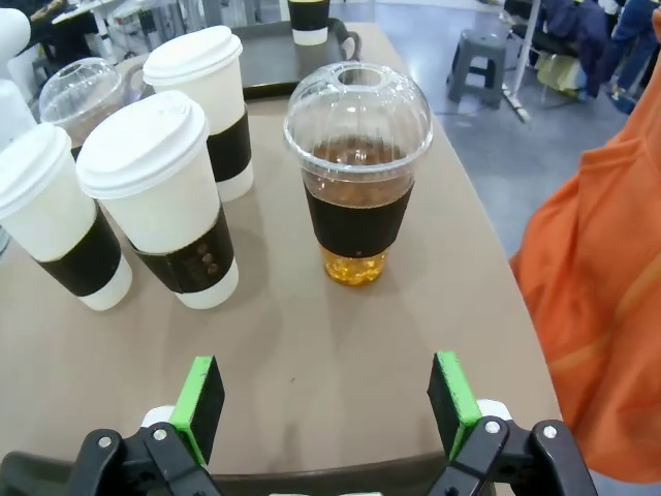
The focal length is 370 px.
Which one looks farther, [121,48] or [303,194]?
[121,48]

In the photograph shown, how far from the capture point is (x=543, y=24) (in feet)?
6.87

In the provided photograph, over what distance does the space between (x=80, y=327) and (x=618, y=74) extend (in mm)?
3775

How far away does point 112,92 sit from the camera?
0.898 ft

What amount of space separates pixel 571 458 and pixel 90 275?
33.1 cm

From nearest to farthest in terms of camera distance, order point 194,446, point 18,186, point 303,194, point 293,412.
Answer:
1. point 194,446
2. point 18,186
3. point 293,412
4. point 303,194

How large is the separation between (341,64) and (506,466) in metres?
0.21

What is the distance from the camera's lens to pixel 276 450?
240 mm

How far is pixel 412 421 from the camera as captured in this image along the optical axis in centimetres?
24.9

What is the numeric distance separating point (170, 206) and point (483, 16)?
14.720ft

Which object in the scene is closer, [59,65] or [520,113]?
[520,113]

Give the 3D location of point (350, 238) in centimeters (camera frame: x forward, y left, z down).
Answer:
(25.2, -1.3, -1.3)

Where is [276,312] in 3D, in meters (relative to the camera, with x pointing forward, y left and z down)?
(0.307, 0.046, 0.046)

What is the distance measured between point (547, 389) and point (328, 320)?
191 mm

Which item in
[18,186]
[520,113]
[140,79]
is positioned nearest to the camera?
[18,186]

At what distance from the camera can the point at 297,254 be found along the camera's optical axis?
0.34 meters

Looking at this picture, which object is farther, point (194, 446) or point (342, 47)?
point (342, 47)

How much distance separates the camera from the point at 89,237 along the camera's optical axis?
0.827 feet

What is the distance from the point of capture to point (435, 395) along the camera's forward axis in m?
0.12

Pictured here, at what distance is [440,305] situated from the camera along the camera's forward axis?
1.002 ft

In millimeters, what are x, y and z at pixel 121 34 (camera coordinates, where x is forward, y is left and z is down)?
(2161, 1600, -1700)

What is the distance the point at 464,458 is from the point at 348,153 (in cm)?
15.8

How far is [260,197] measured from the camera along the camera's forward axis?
0.39 metres
